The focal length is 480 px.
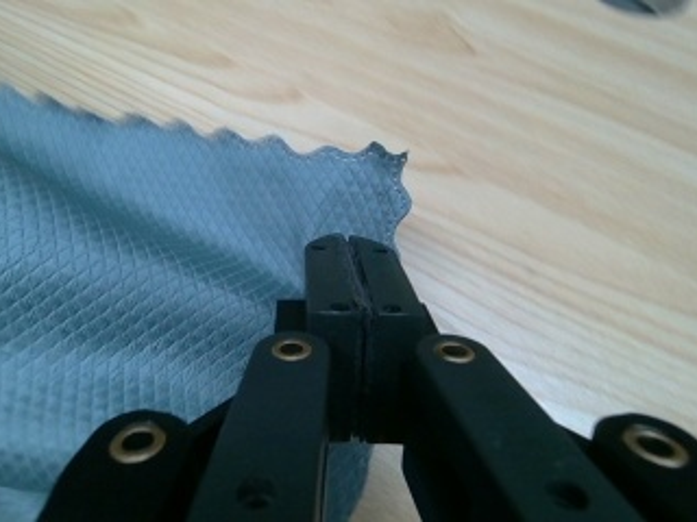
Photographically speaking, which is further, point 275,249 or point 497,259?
point 497,259

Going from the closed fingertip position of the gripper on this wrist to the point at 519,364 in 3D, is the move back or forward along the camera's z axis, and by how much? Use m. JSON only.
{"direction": "forward", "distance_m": 0.024}

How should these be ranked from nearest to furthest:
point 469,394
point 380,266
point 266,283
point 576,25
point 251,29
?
point 469,394 < point 380,266 < point 266,283 < point 251,29 < point 576,25

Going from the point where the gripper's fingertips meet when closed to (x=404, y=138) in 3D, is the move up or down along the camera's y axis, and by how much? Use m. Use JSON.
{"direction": "up", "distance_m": 0.051}

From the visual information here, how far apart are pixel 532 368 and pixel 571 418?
16 mm

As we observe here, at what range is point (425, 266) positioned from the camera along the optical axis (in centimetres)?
14.8

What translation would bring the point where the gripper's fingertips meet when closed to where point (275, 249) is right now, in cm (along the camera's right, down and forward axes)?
(-1.8, -1.0, 0.9)

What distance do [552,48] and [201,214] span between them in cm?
16.5

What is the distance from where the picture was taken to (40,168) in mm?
132

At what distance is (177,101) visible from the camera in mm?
170

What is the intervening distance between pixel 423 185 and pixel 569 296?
0.057 m

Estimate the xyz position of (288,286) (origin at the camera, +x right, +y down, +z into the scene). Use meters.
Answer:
(-0.015, 0.006, 0.116)

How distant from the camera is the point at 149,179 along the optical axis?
0.438ft

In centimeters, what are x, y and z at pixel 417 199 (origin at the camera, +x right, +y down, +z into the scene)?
(2.2, -2.1, 16.0)

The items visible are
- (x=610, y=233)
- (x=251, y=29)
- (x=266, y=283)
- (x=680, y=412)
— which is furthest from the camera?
(x=251, y=29)

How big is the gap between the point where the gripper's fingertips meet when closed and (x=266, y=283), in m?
0.019

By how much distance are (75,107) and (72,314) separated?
0.098m

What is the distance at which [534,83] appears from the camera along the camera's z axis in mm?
193

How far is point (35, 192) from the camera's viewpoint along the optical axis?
12.0 cm

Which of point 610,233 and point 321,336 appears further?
point 610,233

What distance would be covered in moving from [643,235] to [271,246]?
0.123 meters

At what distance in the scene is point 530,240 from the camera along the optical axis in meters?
0.157

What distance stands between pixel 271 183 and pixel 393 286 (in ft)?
0.194

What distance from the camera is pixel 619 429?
62mm

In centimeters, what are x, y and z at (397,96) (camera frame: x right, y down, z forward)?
(1.8, -6.3, 18.2)

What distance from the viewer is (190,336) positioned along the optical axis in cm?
10.4

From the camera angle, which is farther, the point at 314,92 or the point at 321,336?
the point at 314,92
